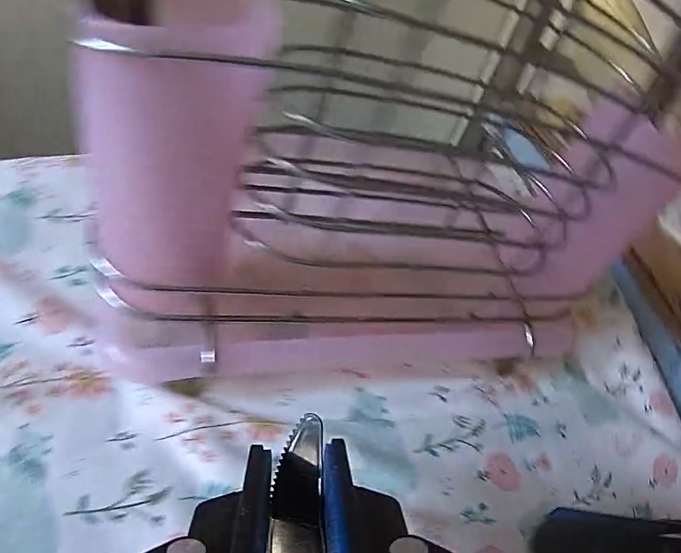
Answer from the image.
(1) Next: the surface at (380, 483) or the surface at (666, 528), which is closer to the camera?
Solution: the surface at (666, 528)
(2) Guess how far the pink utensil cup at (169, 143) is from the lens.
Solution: 13.3 centimeters
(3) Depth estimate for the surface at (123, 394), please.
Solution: 20.0 centimeters
